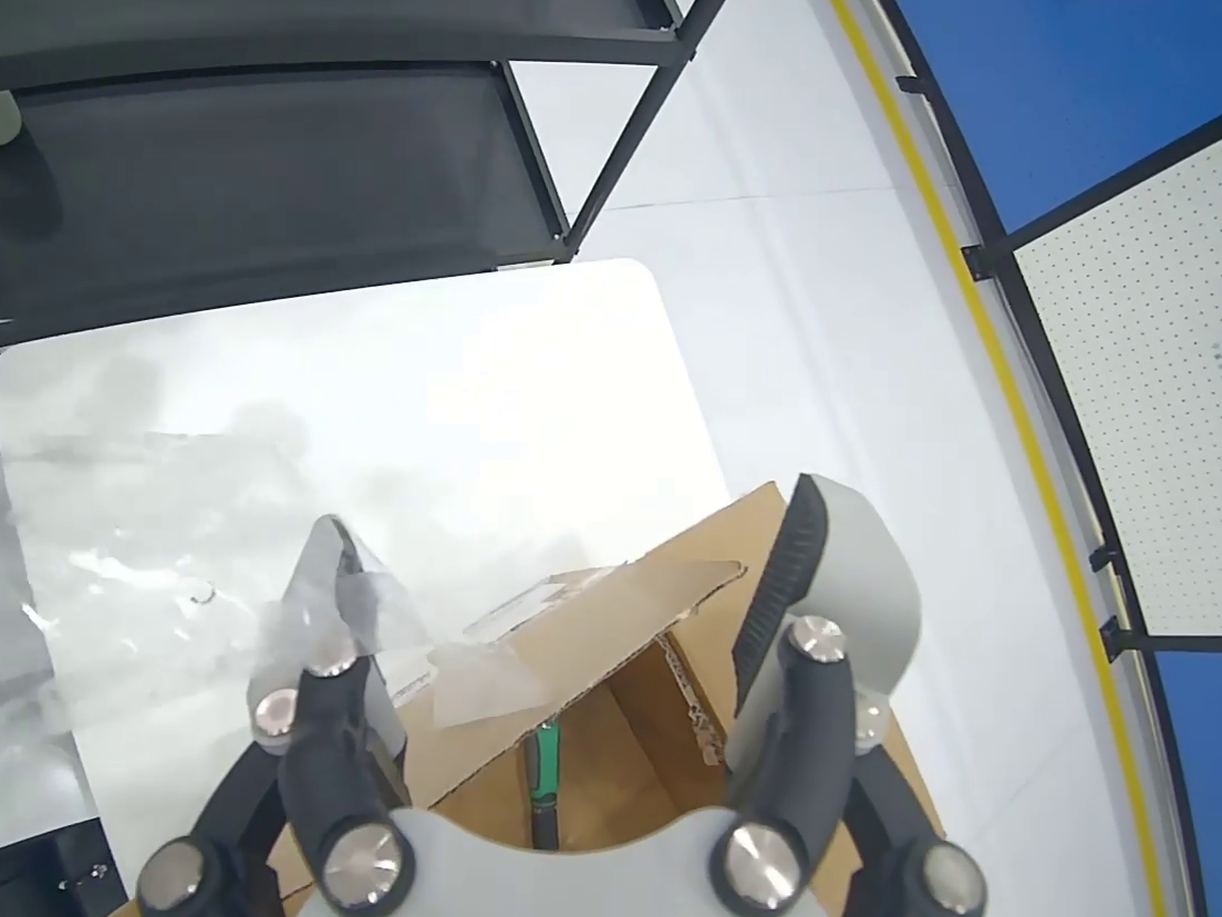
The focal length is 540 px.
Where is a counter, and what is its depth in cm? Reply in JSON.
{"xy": [361, 379], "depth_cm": 47.3}
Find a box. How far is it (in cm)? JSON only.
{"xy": [607, 644], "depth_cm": 23.2}
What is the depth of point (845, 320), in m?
1.57
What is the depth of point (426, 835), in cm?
6.3
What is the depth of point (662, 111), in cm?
146.0
